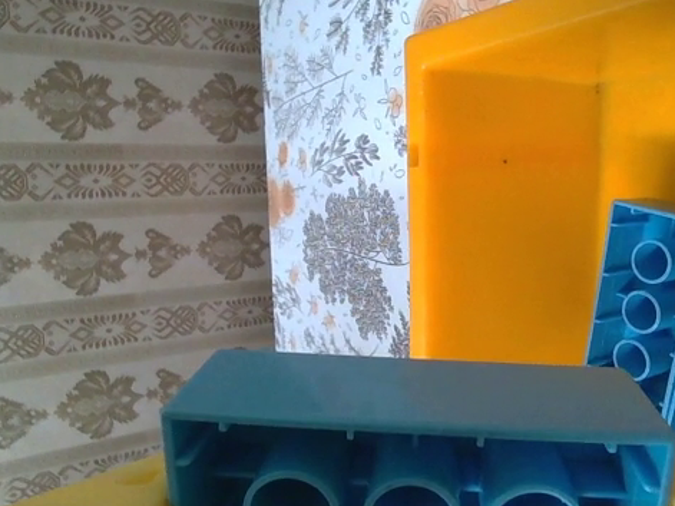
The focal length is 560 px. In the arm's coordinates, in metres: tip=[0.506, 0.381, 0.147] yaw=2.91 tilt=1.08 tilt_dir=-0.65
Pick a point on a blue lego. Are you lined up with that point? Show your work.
Blue lego: at (336, 479)
Spot straight below the gripper: (409, 470)
Offset right in the image ≈ 0.010 m, after correcting for the viewing angle (in raw pixels, the point is left of the landing spot)
Offset up in the image ≈ 0.006 m
Image right, in the arm's axes = (cos(yaw), sin(yaw)) = (cos(2.91), sin(2.91)) = (-0.973, 0.230)
Image up, in the arm's axes = (-sin(yaw), cos(yaw)) = (-0.230, -0.973)
Move = offset right × image right + offset up × image up = 0.010 × (-0.973, 0.230) + 0.006 × (-0.230, -0.973) = (-0.011, -0.004) m
Target = tip + move = (0.506, 0.381) + (-0.011, -0.004) = (0.495, 0.377) m
Distance to move = √((-0.011)² + (-0.004)²) = 0.012 m
Lined up (within 0.02 m)? 0.012 < 0.02, so yes
